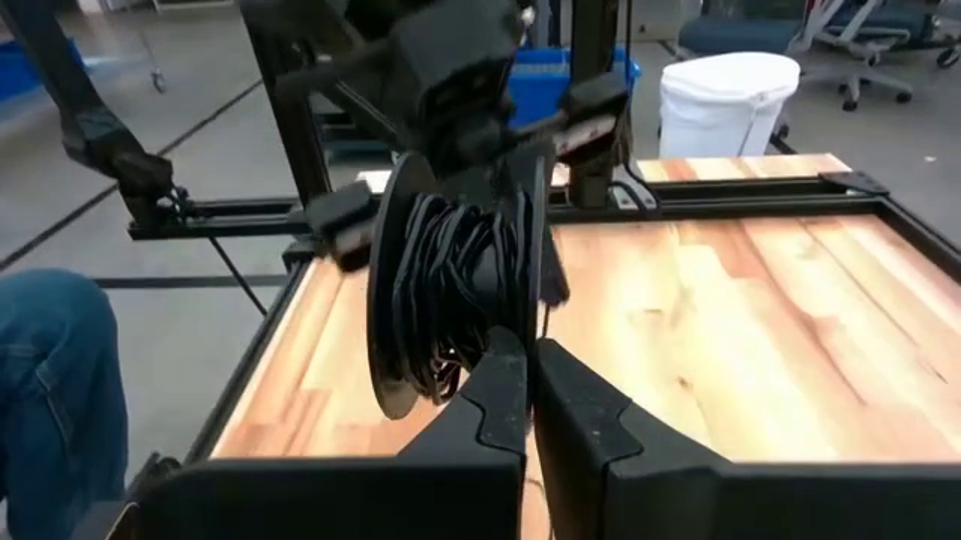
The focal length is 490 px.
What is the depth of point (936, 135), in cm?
250.6
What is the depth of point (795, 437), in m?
0.378
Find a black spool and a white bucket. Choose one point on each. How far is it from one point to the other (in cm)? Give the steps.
Black spool: pixel (499, 294), depth ≈ 11.5 cm
White bucket: pixel (726, 90), depth ≈ 150.5 cm
Gap across the image ≈ 94.8 cm
Depth gap = 150.5 - 11.5 = 139.0 cm
Distance = √(gap across the image² + depth gap²) = √(94.8² + 139.0²) = 168.2 cm
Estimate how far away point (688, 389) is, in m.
0.421
